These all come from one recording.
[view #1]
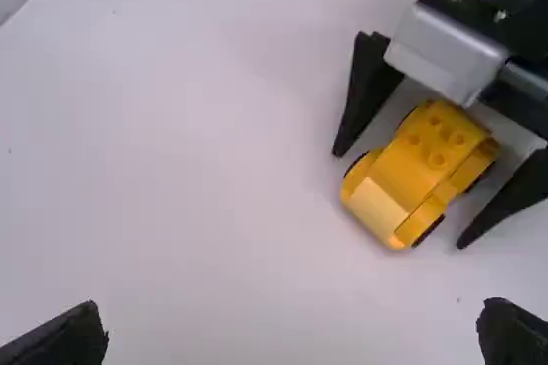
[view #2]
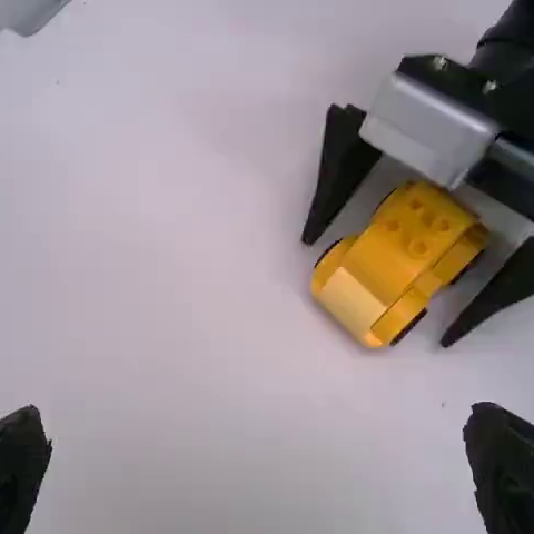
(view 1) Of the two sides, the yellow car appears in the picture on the right.
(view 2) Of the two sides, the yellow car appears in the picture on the right.
